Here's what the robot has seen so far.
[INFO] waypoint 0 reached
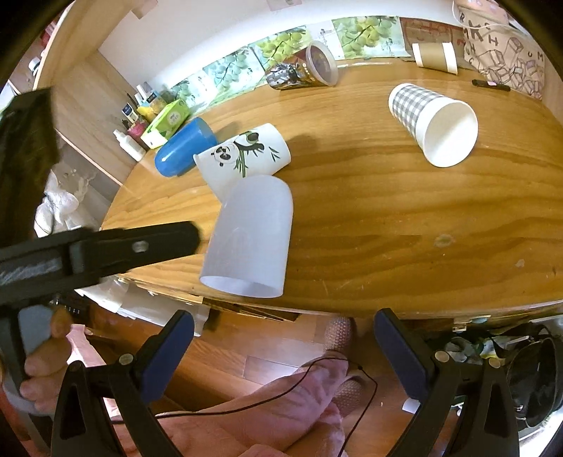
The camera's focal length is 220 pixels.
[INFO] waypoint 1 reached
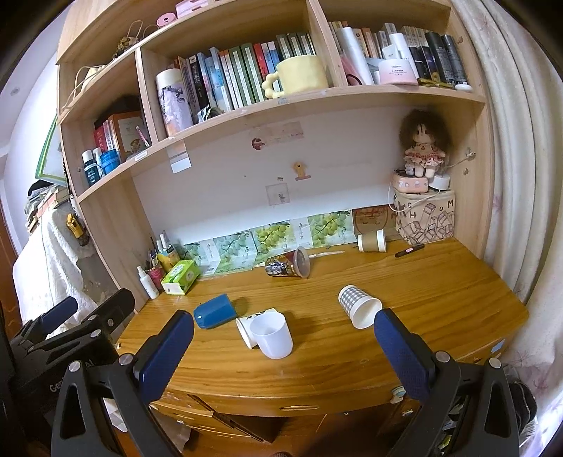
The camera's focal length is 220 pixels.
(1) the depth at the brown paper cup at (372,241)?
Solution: Roughly 23.7 inches.
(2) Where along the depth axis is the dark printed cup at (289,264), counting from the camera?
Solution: Roughly 22.7 inches.
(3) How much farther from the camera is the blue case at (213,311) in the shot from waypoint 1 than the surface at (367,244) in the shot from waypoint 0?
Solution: 12.9 inches.
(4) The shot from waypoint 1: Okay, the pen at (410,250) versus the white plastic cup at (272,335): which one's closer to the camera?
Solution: The white plastic cup.
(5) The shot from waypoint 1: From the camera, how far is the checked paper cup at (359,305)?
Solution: Roughly 14.9 inches.
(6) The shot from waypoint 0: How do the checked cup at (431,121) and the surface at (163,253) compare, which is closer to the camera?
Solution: The surface at (163,253).
